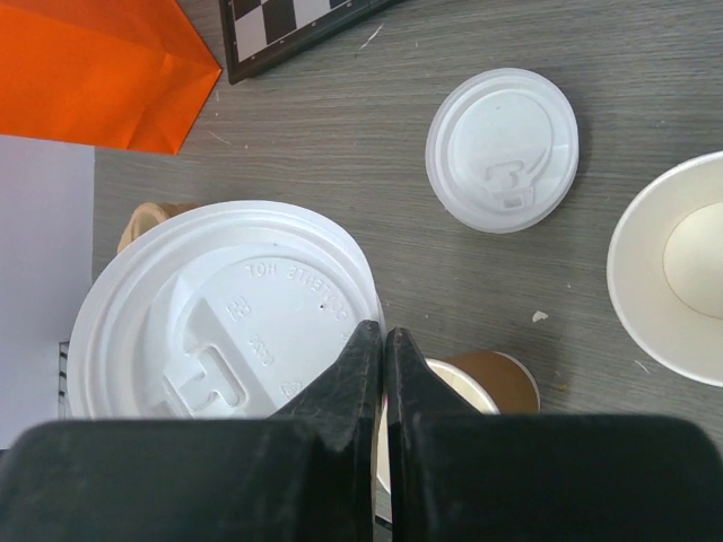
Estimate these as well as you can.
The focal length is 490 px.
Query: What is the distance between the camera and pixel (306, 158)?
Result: 41.9 cm
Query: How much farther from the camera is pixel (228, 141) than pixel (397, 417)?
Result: 40.0 cm
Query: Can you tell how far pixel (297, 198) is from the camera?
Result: 42.9 cm
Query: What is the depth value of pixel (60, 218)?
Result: 69.5 cm
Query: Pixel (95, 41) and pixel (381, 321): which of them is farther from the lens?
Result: pixel (95, 41)
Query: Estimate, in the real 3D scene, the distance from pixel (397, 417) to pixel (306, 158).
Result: 36.3 cm
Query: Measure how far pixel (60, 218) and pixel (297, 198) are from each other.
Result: 44.5 cm
